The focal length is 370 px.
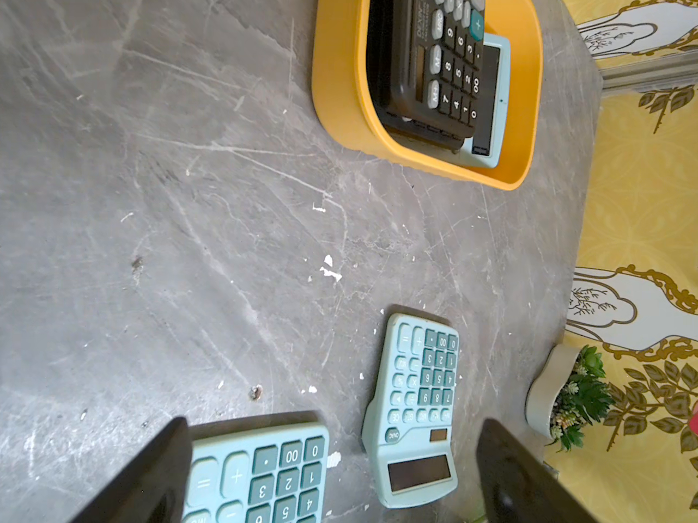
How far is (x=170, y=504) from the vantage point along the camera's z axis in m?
0.088

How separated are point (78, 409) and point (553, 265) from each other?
65.3cm

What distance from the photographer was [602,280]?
2.461ft

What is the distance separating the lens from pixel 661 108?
0.709 meters

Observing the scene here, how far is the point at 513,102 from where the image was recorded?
36.0 cm

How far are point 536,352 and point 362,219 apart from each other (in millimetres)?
460

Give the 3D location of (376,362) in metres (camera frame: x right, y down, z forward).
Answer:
(0.024, 0.085, 0.344)

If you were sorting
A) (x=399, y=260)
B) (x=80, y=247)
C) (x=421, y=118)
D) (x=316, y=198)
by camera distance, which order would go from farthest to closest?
(x=399, y=260)
(x=316, y=198)
(x=421, y=118)
(x=80, y=247)

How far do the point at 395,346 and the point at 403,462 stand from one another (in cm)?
9.5

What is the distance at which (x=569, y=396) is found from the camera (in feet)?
1.957

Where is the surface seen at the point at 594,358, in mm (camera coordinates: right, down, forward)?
(396, 145, 630)

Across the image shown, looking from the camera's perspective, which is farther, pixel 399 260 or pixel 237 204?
pixel 399 260

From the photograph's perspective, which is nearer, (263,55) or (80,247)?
(80,247)

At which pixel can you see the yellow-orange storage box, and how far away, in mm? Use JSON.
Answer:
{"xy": [340, 85], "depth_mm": 215}

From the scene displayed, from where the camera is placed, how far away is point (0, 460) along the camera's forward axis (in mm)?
166

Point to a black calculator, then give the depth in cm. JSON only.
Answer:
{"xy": [436, 45], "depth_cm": 23.7}

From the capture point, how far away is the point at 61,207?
0.165m

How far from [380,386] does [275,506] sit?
0.118 meters

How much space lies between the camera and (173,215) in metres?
0.201
